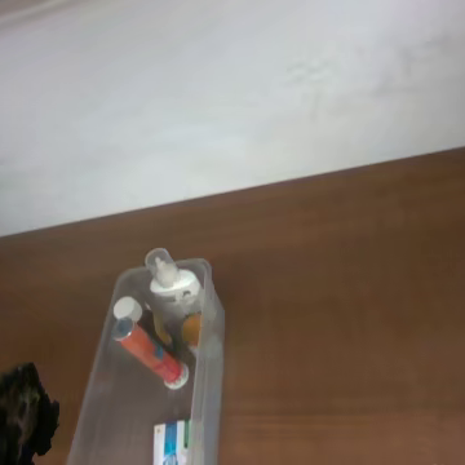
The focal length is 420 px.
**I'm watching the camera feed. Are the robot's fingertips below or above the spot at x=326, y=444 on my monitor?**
The robot's fingertips appear above the spot at x=326, y=444 in the photo.

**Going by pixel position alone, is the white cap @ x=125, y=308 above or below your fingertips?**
The white cap @ x=125, y=308 appears above the fingertips in the picture.

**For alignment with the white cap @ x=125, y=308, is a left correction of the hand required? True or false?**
true

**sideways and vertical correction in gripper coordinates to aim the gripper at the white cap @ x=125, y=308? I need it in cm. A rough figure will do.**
It's 14 cm left and 22 cm down in the gripper's frame.

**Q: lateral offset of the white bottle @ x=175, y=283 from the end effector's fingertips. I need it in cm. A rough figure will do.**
9 cm left, roughly.

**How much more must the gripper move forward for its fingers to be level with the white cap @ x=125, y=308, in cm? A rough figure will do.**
35 cm.

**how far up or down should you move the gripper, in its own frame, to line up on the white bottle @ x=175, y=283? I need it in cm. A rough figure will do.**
Go 21 cm down.

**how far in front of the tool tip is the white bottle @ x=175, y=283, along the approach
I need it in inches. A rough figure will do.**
Around 15 in forward.

